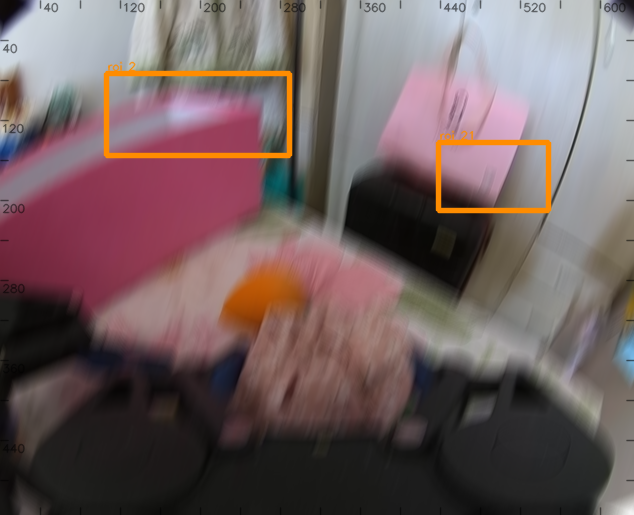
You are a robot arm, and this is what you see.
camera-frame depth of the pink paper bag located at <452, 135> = 56.6 cm.
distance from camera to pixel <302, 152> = 113.5 cm.
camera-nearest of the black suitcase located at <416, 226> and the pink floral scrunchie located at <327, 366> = The pink floral scrunchie.
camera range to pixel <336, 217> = 108.3 cm.
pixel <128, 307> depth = 19.2 cm.
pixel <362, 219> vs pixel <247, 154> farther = Pixel <362, 219>.
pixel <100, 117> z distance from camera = 24.1 cm.
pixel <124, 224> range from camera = 17.5 cm.
